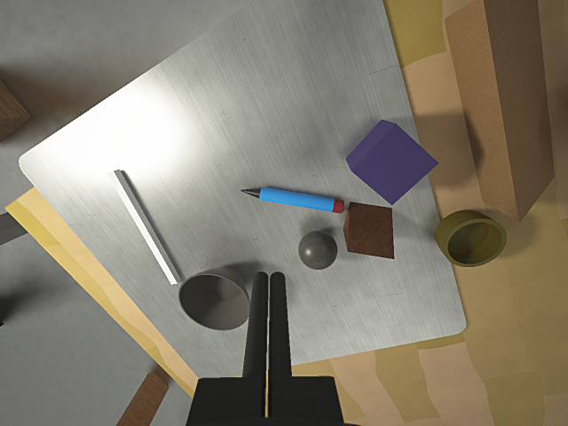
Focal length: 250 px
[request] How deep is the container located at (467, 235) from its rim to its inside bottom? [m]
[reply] roughly 0.018m
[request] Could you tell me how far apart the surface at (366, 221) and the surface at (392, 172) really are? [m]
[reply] roughly 0.063m
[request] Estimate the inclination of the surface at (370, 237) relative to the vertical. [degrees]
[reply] roughly 37°
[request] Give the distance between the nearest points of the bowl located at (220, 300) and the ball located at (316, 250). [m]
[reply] roughly 0.070m
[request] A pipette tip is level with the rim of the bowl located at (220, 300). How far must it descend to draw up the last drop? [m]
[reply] roughly 0.032m
